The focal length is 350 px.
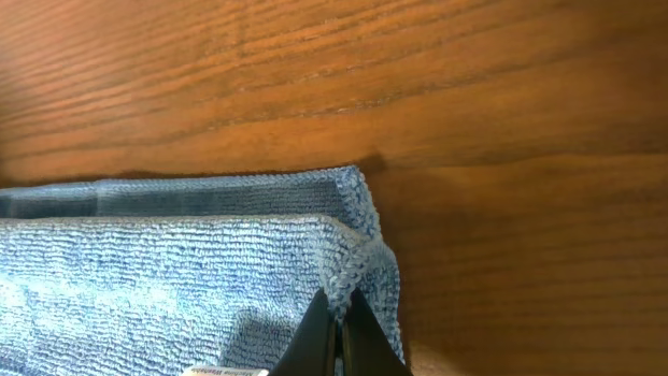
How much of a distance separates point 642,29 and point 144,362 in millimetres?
219

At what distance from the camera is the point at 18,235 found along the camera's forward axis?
17.0 centimetres

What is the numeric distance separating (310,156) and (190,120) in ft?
0.216

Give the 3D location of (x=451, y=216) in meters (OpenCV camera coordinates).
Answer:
(0.039, 0.010, 0.117)

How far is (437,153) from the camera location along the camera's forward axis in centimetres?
12.2

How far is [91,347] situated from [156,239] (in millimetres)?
70

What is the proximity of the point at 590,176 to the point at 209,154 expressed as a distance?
144mm

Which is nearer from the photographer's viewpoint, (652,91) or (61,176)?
(652,91)

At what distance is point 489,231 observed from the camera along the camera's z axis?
11.2 centimetres

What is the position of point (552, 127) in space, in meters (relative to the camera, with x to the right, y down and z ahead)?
(0.070, -0.019, 0.110)

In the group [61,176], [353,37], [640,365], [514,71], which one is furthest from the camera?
[61,176]

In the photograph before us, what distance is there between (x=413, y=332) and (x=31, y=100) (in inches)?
10.00

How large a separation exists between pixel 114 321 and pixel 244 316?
0.070 meters

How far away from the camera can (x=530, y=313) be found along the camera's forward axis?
104 mm

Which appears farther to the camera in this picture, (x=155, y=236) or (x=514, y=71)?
(x=155, y=236)

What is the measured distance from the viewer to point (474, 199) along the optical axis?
0.115 m

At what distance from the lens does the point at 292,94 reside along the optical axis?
0.147 m

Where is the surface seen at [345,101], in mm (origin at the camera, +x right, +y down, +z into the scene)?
(5, -34, 137)

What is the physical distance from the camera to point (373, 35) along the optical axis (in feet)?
0.451

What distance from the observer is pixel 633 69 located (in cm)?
10.5

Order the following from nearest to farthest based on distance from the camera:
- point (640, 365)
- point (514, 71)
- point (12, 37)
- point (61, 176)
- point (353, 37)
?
1. point (640, 365)
2. point (514, 71)
3. point (353, 37)
4. point (61, 176)
5. point (12, 37)

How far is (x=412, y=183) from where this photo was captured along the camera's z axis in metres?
0.123

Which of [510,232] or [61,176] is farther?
[61,176]
